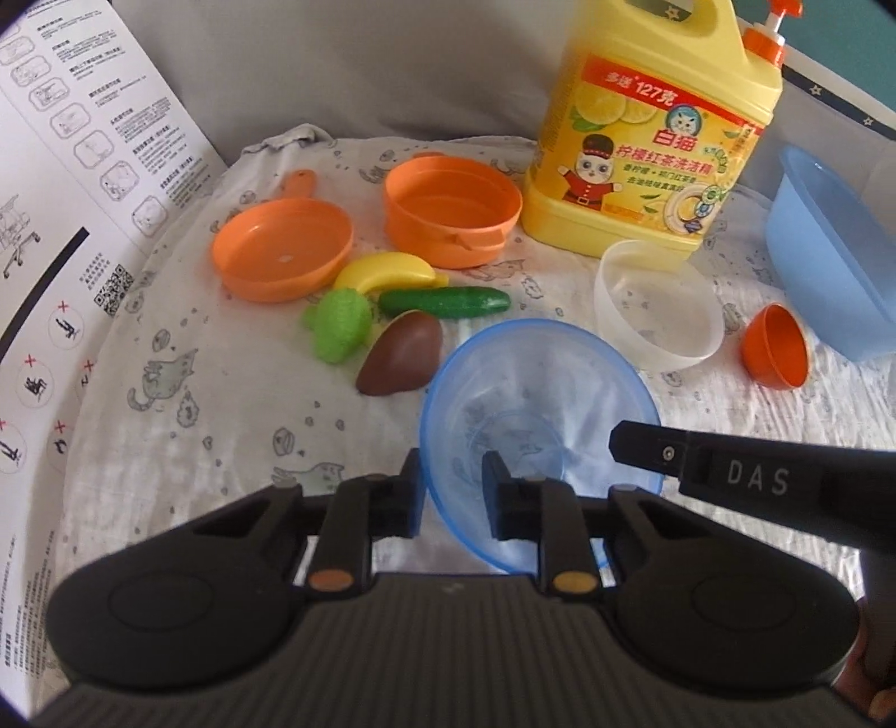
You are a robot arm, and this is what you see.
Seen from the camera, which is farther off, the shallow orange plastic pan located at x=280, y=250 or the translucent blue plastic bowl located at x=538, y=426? The shallow orange plastic pan.
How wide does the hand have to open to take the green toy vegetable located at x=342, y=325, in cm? 3.7 cm.
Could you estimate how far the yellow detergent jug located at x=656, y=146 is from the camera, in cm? 21.4 cm.
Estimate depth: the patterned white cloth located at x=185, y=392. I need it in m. 0.193 m.
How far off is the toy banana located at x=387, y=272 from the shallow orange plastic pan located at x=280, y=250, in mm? 83 mm.
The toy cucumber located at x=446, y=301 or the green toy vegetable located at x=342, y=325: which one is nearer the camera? The green toy vegetable.
